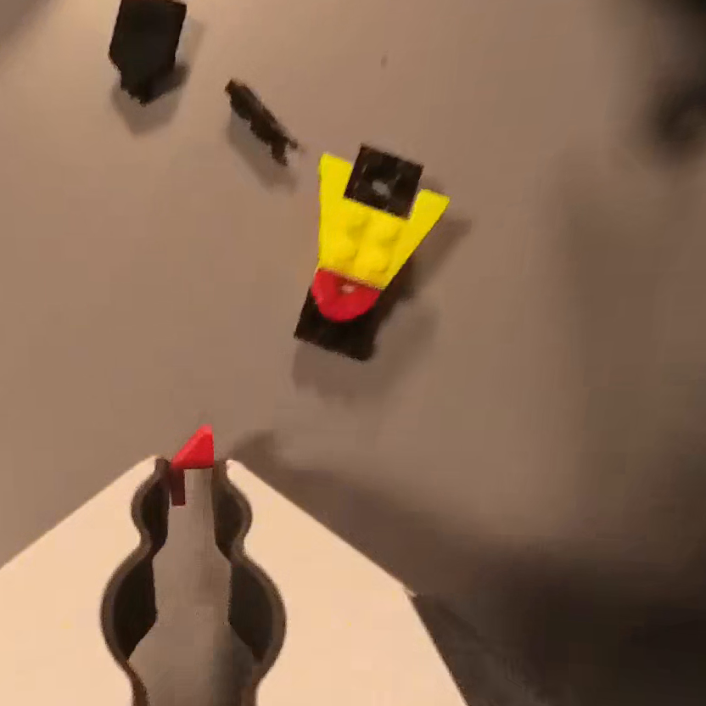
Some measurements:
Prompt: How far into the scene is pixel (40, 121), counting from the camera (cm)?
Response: roughly 18 cm

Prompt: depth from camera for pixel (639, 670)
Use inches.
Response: roughly 7 in

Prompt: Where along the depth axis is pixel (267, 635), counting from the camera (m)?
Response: roughly 0.09 m

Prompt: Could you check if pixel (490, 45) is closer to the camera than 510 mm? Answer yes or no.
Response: yes

